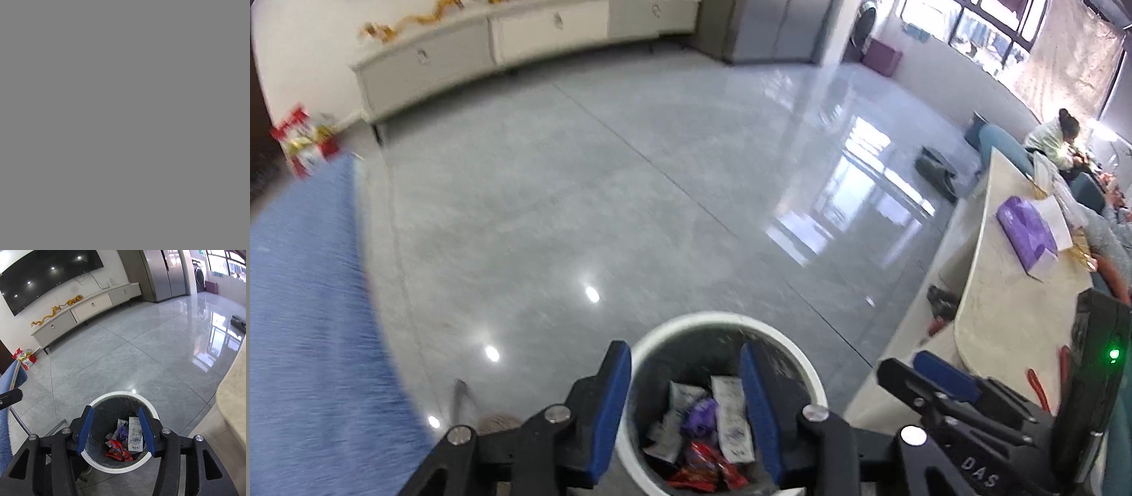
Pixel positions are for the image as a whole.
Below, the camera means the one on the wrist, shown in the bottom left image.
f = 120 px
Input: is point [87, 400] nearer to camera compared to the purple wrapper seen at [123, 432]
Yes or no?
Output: No.
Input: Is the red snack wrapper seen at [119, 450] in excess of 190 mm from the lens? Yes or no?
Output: Yes.
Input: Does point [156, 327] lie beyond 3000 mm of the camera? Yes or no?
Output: No.
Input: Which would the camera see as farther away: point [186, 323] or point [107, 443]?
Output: Point [186, 323].
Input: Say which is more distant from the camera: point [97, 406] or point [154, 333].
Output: Point [154, 333].
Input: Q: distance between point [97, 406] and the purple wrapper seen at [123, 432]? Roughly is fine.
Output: About 129 mm.
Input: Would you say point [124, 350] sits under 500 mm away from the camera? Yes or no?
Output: No.
